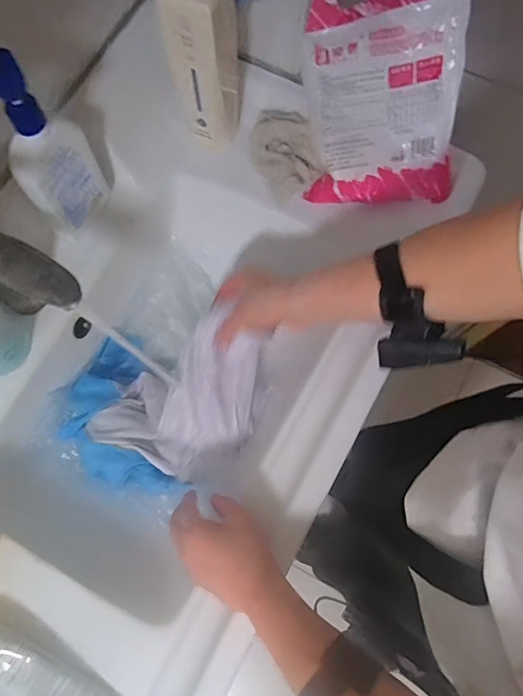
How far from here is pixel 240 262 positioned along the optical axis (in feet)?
2.130

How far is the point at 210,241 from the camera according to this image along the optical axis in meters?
0.636

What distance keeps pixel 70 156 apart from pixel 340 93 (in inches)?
11.95

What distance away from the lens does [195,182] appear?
59.4cm

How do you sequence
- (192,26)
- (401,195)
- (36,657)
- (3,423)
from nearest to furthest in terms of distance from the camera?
(36,657) < (192,26) < (3,423) < (401,195)

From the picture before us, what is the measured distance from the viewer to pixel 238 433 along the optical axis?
0.527 meters

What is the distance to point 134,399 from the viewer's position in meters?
0.558

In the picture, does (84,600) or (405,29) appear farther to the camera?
(405,29)

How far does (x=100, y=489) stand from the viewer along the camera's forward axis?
536 millimetres

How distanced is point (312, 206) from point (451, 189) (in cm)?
16.1

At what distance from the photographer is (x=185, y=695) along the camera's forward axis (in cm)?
41.5

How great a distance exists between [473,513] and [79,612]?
0.386 m

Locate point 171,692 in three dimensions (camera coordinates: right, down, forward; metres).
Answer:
(-0.089, 0.340, 0.410)

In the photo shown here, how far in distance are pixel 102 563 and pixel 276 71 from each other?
0.640 m

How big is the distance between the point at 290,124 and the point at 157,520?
0.513m

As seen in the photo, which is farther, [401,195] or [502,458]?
[401,195]

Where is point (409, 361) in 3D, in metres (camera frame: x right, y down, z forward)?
(0.131, 0.014, 0.413)

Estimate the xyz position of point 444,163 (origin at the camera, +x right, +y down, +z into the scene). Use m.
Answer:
(0.207, -0.208, 0.552)

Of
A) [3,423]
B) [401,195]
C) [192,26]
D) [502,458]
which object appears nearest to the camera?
[502,458]

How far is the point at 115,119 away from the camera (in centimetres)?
55.0

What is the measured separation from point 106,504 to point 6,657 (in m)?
0.180

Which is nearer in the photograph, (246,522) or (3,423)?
(246,522)

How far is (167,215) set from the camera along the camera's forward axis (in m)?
0.612
